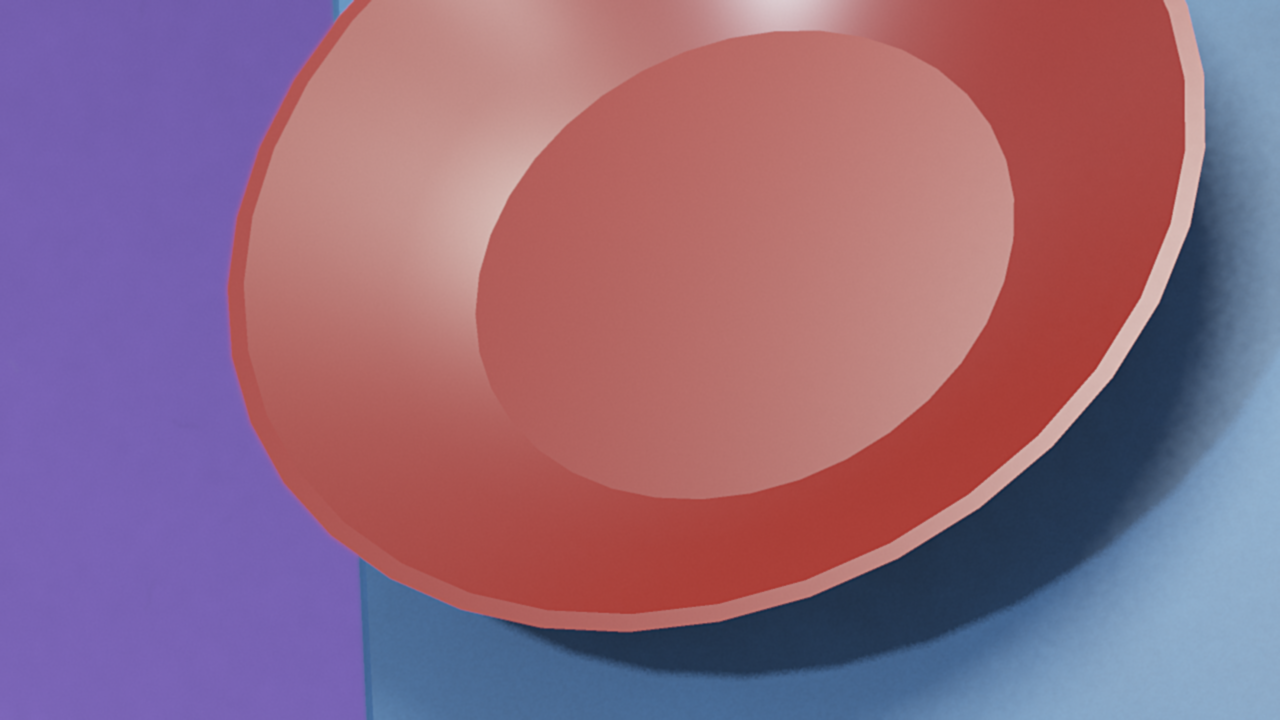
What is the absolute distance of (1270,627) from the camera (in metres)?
0.653

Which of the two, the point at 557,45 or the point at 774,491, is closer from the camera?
the point at 774,491

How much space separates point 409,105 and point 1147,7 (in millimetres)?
129

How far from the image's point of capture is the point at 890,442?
0.686 m

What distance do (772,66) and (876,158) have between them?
0.029 metres

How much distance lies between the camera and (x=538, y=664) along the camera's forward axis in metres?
0.691

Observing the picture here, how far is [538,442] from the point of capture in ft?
2.329

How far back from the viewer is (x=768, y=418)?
2.289 feet

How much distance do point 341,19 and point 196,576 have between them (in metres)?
1.028

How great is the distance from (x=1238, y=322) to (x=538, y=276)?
0.389 feet

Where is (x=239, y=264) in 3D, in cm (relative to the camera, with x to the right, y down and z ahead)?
(-6.6, -1.6, 72.3)

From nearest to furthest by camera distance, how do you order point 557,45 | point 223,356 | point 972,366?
point 972,366 → point 557,45 → point 223,356

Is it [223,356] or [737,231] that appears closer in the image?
[737,231]

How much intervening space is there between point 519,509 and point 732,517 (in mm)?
35

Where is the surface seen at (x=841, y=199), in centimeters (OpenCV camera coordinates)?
(3.3, -2.6, 71.7)

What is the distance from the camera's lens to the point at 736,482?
2.274 ft

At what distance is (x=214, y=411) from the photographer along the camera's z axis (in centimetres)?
179.9

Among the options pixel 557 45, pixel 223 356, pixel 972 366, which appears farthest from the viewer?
pixel 223 356

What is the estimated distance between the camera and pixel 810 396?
0.698 metres

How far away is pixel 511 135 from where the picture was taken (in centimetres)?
74.4

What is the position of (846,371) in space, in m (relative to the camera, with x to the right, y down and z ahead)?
(0.033, 0.002, 0.698)

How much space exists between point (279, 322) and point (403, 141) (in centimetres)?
4.3

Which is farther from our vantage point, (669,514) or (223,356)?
(223,356)
